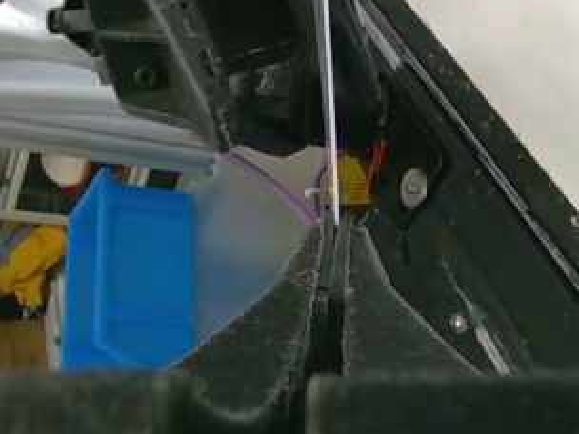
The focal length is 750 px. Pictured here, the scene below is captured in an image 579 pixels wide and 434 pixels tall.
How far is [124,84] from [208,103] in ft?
0.190

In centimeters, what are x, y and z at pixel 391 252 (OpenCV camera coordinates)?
(7.4, 2.5, 53.9)

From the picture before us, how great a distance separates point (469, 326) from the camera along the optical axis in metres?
0.457

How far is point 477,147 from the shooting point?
473mm

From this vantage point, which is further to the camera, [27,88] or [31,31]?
[27,88]

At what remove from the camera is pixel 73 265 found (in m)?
0.954

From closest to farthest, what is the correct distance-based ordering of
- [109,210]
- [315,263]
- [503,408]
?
[503,408]
[315,263]
[109,210]

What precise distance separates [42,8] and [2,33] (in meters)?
0.029

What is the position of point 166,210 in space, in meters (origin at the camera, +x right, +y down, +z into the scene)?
(-0.143, -0.010, 0.911)

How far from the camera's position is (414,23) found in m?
0.550

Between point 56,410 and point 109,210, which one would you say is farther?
point 109,210

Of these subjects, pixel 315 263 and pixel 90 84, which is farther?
pixel 90 84

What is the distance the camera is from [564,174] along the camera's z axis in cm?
39.9

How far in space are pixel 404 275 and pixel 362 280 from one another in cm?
41.9

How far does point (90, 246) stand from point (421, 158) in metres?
0.555

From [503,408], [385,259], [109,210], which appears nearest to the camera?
[503,408]

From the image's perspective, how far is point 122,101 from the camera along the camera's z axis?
0.739 feet

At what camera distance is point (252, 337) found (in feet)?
0.301

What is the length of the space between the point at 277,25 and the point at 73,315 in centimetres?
77.1

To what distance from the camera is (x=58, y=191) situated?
268.5 cm

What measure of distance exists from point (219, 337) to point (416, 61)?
0.478 meters

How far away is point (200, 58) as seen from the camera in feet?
0.577

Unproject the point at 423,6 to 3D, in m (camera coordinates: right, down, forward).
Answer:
(0.100, -0.157, 0.541)
